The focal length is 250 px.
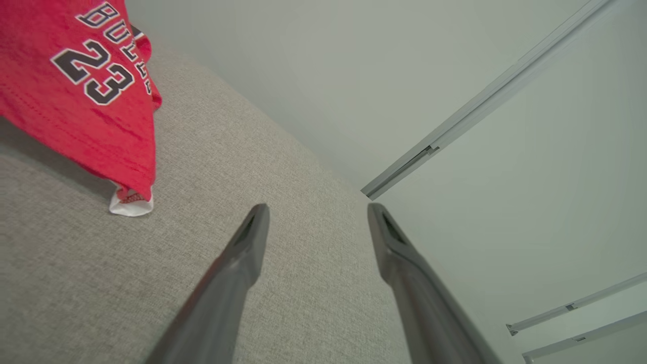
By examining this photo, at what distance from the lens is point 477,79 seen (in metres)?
0.60

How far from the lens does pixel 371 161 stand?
2.468ft

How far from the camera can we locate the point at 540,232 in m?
0.84

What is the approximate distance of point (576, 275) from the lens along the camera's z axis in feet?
3.05

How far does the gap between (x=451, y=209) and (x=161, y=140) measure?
0.84 m

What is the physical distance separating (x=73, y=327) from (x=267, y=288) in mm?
113

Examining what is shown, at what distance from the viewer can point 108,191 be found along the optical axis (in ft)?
0.52

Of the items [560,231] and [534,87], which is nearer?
[534,87]

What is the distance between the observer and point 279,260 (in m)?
0.22

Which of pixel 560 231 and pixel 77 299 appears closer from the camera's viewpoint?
pixel 77 299

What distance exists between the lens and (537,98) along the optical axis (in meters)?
0.62

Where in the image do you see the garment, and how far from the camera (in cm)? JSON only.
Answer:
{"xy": [76, 86], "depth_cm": 14.2}

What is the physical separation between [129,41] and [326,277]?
0.25 meters

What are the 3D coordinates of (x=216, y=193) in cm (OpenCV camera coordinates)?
(-9.4, 0.0, 21.9)

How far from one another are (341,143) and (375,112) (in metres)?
0.13

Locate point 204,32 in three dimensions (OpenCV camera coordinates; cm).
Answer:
(-28.7, -39.0, 58.6)

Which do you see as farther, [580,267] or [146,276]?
[580,267]

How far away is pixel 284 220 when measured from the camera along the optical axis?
10.05 inches
